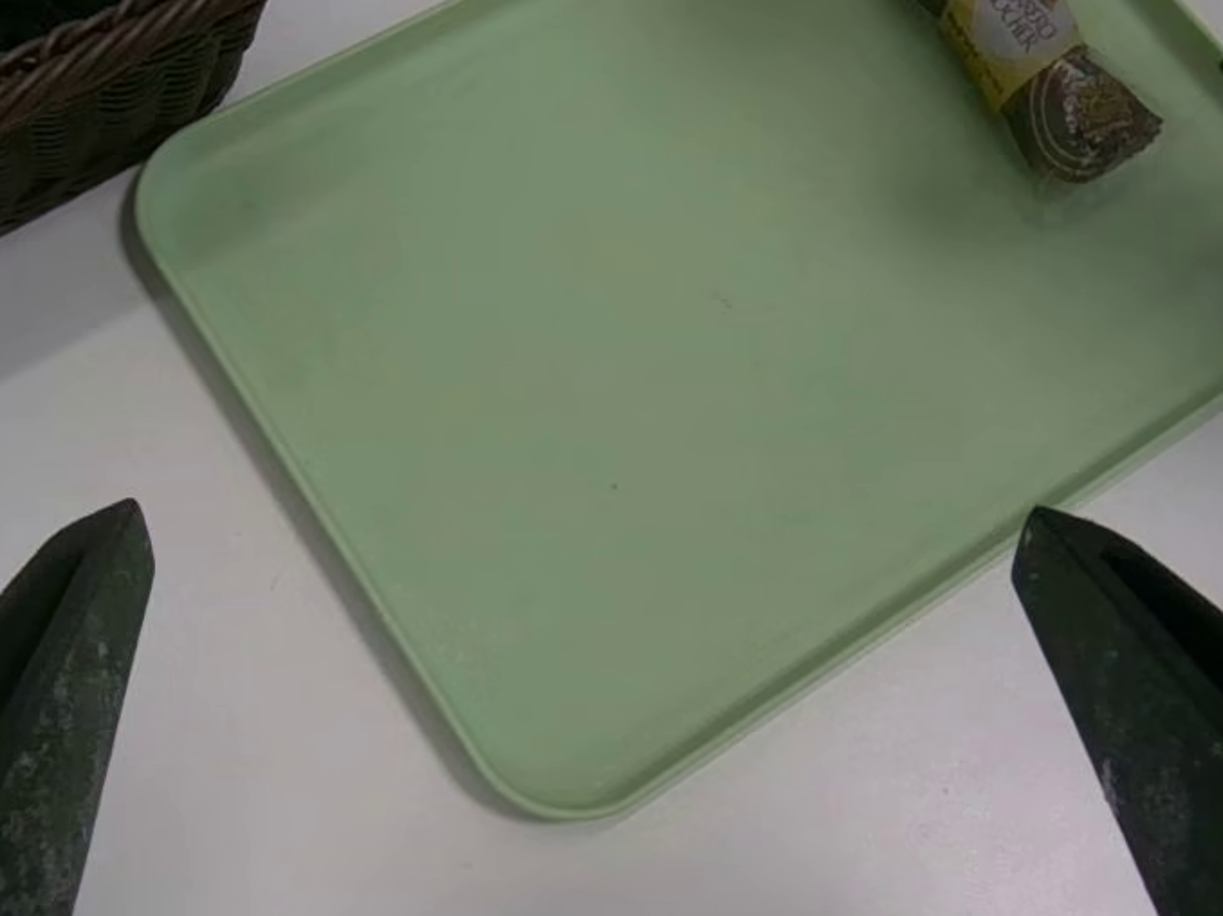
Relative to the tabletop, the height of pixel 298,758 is 0.0 cm.
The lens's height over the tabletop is 35.7 cm.
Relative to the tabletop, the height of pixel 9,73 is 10.0 cm.
